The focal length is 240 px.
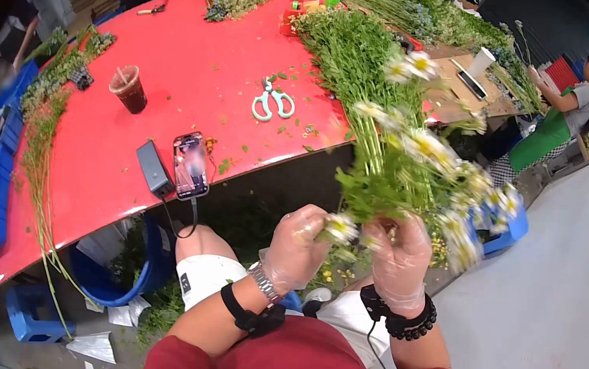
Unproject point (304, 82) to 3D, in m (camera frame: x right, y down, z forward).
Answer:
(0.022, -0.295, 0.646)

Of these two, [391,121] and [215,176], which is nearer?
[215,176]

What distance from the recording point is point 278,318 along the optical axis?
1.093 ft

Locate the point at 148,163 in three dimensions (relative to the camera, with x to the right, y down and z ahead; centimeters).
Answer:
(-31.8, -5.2, 44.4)

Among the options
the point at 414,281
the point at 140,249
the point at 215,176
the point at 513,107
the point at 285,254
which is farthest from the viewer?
the point at 513,107

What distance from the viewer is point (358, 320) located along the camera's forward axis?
0.541 meters

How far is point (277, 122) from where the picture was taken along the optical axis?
573 mm

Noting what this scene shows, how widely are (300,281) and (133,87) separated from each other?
0.580 metres

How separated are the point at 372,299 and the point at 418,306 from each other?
0.262ft

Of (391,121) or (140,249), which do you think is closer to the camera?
(391,121)

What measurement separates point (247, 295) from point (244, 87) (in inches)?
20.46

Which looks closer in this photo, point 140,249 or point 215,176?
point 215,176

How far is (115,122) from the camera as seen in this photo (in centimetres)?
53.0

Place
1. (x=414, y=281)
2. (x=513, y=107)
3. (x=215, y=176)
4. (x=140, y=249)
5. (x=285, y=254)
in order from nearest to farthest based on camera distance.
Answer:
(x=414, y=281) → (x=285, y=254) → (x=215, y=176) → (x=140, y=249) → (x=513, y=107)

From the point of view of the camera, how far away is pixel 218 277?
1.767 feet

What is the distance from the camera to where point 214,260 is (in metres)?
0.559

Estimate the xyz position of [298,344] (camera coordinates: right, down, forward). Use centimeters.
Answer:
(0.0, 25.3, 31.9)

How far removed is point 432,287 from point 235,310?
54.59 inches

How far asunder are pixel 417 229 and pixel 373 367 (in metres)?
0.515

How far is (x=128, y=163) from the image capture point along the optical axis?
1.585 ft

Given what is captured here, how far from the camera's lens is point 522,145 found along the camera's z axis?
1185 mm

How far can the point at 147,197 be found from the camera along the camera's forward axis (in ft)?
1.582

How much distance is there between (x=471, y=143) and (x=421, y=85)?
1.392 meters
